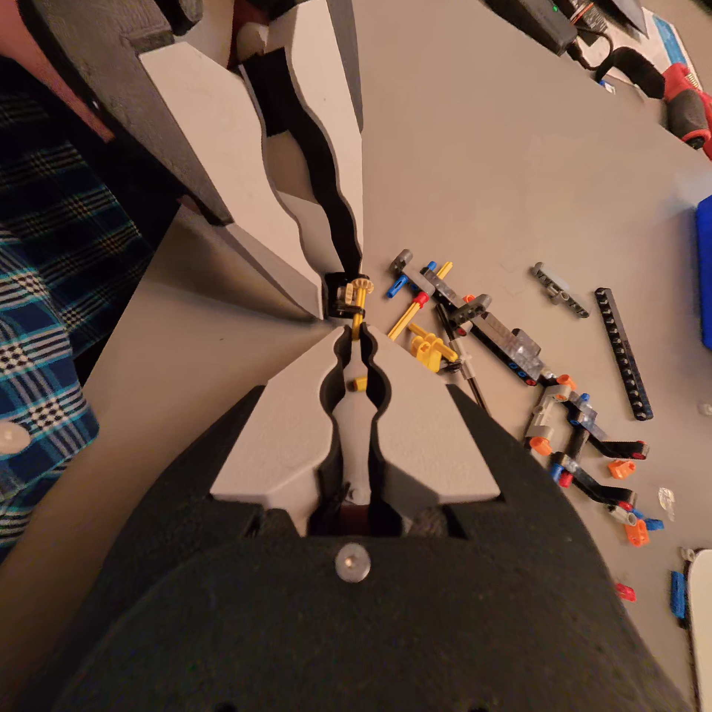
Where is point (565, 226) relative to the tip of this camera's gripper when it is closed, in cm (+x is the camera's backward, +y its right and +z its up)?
(-9.7, 17.4, 9.3)

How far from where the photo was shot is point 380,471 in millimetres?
71

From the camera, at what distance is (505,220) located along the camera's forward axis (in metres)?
0.228

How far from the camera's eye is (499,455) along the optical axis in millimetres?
72

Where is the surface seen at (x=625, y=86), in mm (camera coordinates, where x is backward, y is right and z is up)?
(-389, 351, 351)

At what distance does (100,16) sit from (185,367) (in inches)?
4.25

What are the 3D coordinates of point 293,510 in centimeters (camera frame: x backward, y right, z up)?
(-6.8, -1.4, -3.5)

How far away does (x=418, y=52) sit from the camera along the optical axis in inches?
9.73

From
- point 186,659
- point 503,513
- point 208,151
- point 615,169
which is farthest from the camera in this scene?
point 615,169

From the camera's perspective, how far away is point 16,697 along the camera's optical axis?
0.312ft

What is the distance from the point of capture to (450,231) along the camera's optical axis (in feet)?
0.681

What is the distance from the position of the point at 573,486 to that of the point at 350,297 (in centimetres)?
18.0

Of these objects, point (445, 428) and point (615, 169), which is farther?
point (615, 169)

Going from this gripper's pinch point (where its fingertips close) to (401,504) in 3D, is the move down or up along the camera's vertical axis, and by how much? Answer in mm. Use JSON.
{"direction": "down", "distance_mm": 50}

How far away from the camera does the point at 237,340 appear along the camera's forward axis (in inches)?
5.72

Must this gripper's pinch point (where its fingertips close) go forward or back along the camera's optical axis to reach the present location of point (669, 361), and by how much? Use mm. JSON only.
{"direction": "forward", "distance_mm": 95}

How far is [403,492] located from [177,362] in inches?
4.58

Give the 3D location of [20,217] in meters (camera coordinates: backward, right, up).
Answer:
(-0.136, -0.153, 0.063)

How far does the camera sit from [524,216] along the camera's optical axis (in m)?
0.237

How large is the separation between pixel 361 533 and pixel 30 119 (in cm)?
24.2

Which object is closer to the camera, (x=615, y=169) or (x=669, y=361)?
(x=669, y=361)

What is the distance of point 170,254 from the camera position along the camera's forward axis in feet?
0.477

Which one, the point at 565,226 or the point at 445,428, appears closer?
the point at 445,428

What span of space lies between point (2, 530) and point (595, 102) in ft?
1.768

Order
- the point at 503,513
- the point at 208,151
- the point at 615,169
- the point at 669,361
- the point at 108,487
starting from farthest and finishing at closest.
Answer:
the point at 615,169 → the point at 669,361 → the point at 108,487 → the point at 208,151 → the point at 503,513

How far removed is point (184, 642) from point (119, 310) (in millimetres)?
174

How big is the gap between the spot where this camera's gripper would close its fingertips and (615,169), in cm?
34.2
